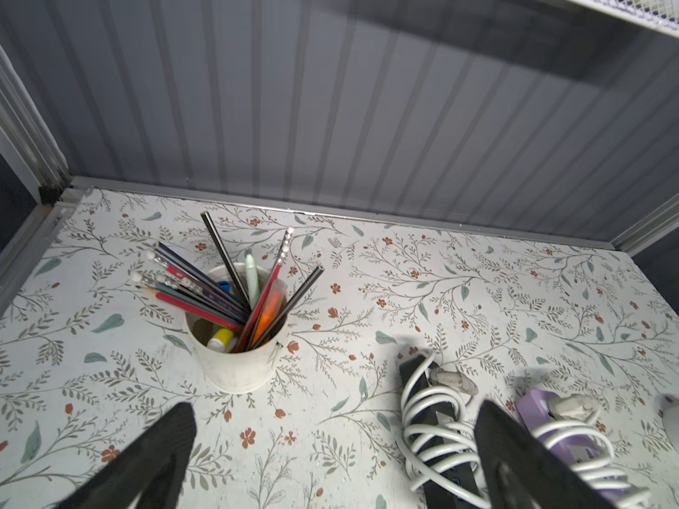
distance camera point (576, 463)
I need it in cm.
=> Around 31.2 cm.
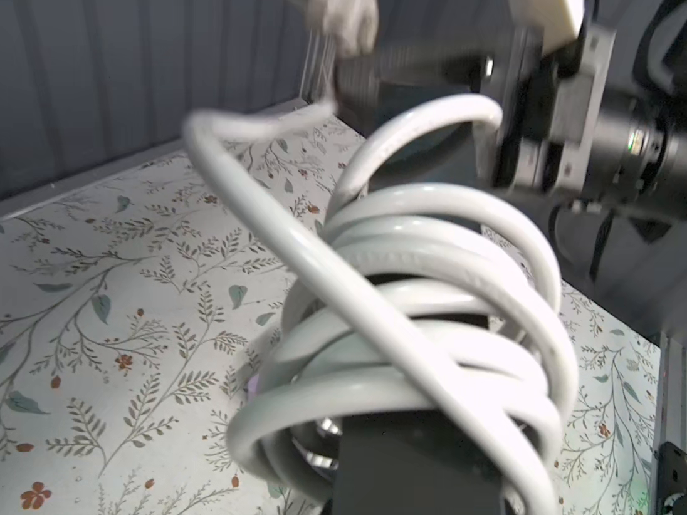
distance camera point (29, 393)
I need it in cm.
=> Around 37.2 cm.
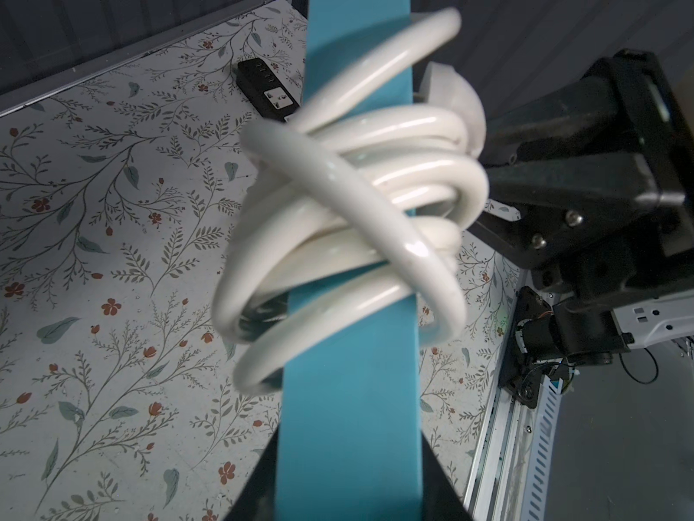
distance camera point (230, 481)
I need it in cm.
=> Around 29.3 cm.
